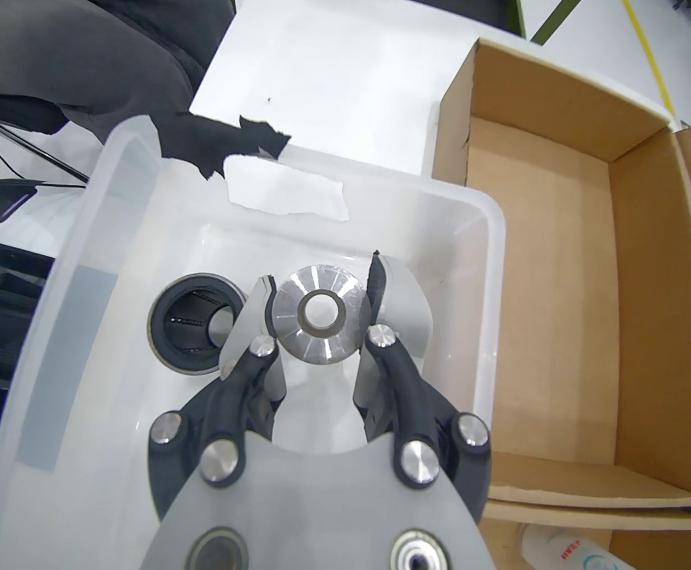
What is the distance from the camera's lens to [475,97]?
0.810 feet

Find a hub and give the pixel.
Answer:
(321, 327)

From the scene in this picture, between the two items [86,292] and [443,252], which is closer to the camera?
[86,292]

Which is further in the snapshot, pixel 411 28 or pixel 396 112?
pixel 411 28

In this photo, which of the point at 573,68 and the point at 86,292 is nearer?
the point at 86,292

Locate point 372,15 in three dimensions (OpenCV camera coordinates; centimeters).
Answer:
(3.2, -31.2, 28.3)

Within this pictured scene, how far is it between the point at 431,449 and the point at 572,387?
0.24 meters

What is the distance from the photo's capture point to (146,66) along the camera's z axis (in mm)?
326

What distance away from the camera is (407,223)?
0.17 metres

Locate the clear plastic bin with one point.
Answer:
(495, 215)

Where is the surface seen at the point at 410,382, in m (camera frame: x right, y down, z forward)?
(0.018, 0.027, 0.077)

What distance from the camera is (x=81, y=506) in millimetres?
160

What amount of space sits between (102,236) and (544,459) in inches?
13.11

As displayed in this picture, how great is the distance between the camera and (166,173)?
0.15 meters

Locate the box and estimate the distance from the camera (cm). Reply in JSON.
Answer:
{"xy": [543, 283], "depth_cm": 24.1}

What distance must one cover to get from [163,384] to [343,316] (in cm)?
16.0

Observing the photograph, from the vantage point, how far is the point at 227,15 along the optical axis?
0.39 meters

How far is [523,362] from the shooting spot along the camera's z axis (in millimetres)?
225

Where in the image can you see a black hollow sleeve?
[191,321]

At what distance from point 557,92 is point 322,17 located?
0.26 m

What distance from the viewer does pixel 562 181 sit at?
26.7 centimetres
